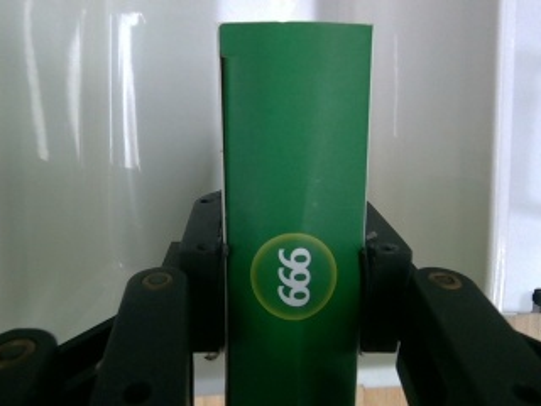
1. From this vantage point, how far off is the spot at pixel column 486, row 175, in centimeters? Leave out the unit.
25.0
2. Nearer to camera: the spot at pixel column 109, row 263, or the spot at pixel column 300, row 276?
spot at pixel column 300, row 276
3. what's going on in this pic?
A black two-fingered gripper is holding a tall green box marked 999 (or 666 the other way up) in front of a glossy white surface that looks like a tray or bin.
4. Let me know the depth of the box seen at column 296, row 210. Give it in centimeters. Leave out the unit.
7.3
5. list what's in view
green box, black gripper fingers, glossy white tray-like surface, bits of light wood-look surface, small dark object at right edge
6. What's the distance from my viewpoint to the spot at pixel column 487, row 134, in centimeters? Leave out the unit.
24.8
